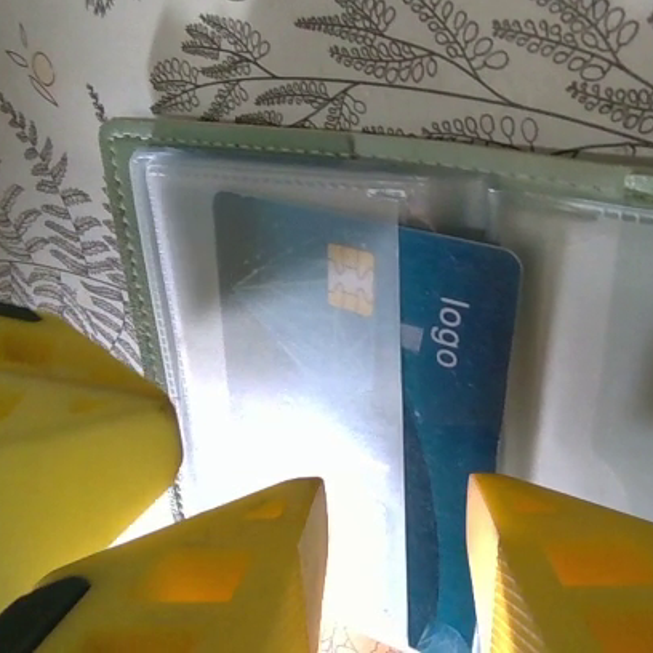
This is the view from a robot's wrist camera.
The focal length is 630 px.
1. Quick one: lateral offset from the jaws to the blue credit card @ 458,284? Measure in millimeters. Format: JSON Count left as positive.
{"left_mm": -9}
2. How far does the hand need to go straight ahead to be even with the blue credit card @ 458,284? Measure in millimeters. Format: JSON
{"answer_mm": 15}
3. wrist camera: gripper needs up or down to point at the blue credit card @ 458,284? Format: JSON
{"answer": "up"}
